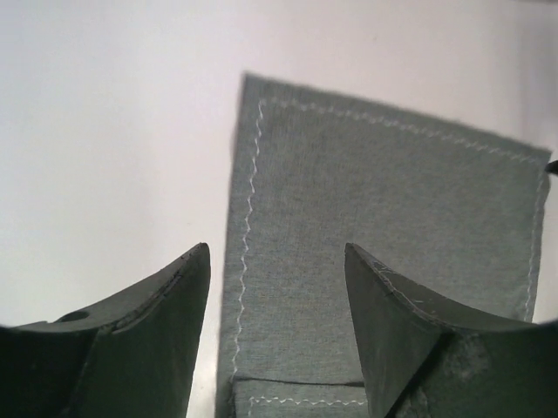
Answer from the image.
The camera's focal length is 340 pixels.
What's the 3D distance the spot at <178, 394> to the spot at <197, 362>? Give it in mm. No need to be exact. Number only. 281
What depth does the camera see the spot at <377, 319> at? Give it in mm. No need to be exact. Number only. 102
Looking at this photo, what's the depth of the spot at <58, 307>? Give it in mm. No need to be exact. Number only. 312
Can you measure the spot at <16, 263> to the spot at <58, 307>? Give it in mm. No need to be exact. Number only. 54
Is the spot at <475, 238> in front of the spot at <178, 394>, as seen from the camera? no
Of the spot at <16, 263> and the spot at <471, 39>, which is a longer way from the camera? spot at <471, 39>
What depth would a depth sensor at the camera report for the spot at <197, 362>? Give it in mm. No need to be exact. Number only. 357
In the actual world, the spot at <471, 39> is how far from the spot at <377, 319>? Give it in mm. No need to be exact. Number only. 505
